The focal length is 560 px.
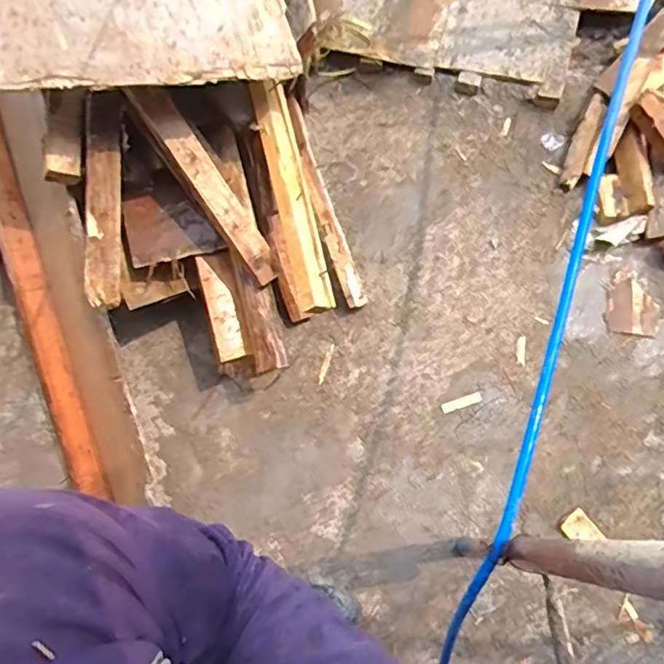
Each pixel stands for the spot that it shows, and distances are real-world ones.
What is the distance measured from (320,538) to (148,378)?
620 mm

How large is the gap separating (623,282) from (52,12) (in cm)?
146.3

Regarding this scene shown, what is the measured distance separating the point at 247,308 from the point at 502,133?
39.01 inches

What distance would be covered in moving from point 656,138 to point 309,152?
0.963m

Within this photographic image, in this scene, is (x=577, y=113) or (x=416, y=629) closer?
(x=416, y=629)

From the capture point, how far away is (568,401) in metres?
1.425

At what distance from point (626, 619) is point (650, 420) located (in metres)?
0.466

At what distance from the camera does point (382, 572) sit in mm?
1323

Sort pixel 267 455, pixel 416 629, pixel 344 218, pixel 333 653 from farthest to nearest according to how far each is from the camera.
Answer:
pixel 344 218, pixel 267 455, pixel 416 629, pixel 333 653

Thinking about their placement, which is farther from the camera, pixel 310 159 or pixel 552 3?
pixel 552 3

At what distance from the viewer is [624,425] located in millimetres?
1399

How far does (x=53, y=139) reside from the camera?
1151 mm

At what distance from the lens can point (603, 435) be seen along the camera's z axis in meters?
1.396

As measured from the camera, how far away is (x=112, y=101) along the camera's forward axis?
1.162 meters

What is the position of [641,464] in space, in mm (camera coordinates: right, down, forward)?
(755, 324, 1372)

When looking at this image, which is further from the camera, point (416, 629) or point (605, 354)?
point (605, 354)

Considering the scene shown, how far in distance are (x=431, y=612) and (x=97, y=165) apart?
122.2cm

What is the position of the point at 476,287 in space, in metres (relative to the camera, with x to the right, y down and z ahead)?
(0.399, -0.122, 1.555)

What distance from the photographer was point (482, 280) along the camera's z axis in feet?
5.120

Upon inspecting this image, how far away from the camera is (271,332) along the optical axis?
4.131ft

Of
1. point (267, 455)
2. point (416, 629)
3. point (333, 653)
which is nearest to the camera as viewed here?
point (333, 653)

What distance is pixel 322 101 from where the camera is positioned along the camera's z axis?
1.795 m

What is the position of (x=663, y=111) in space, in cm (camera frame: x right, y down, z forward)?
(89.9, -59.7, 152.7)
